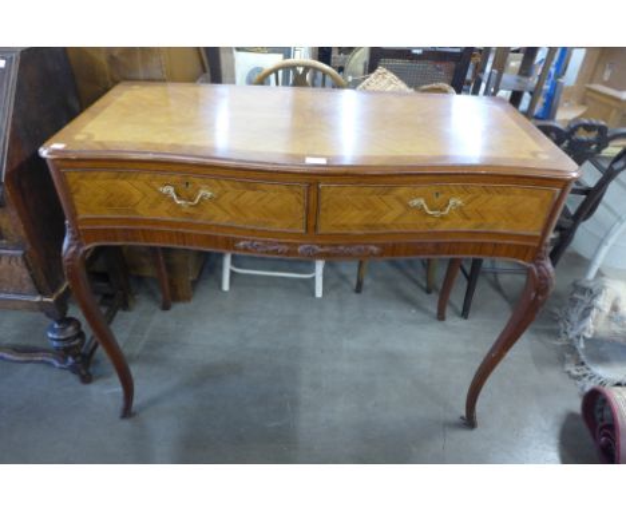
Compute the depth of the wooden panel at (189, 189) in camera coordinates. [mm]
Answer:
1220
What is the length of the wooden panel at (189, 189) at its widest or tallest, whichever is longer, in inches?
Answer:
20.5
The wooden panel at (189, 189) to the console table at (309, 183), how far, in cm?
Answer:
26.5
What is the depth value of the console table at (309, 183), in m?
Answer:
1.183
